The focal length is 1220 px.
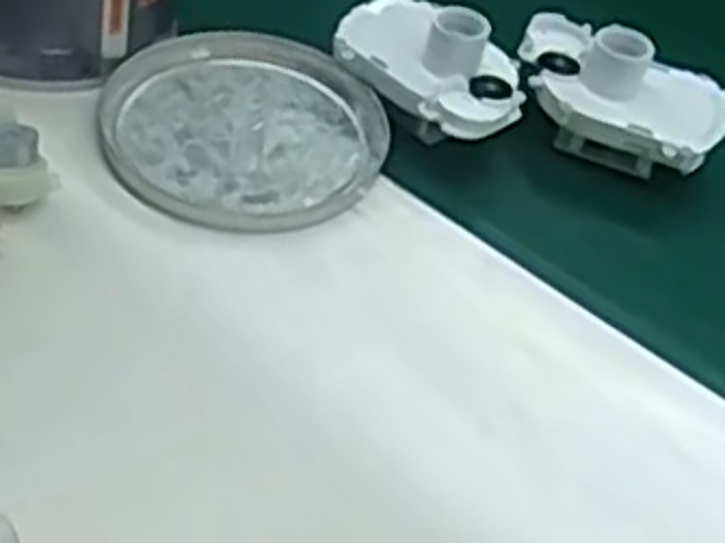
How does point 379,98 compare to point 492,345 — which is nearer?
point 492,345

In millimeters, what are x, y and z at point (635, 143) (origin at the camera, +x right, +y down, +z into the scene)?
(124, -59, 569)

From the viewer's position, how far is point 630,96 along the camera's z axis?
0.576 metres

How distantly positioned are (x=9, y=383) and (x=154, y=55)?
0.206 metres

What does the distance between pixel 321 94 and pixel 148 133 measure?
3.56 inches

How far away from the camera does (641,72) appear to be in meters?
0.575

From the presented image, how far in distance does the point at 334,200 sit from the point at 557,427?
0.445ft

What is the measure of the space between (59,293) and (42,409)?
0.061 metres

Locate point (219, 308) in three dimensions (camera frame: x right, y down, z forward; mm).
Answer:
(-55, 14, 471)

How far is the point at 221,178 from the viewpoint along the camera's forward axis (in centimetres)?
53.1

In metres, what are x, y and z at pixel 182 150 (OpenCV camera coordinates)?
(-0.080, -0.054, 0.537)

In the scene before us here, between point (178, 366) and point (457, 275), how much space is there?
0.417 feet

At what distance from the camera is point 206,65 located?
0.586m

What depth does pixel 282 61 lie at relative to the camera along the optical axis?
0.598 m

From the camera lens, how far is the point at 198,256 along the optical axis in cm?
49.0

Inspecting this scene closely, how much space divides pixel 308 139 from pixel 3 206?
14.7 centimetres

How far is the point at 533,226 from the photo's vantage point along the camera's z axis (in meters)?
0.651

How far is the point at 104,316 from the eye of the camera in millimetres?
464

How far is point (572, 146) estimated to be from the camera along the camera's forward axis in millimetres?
594
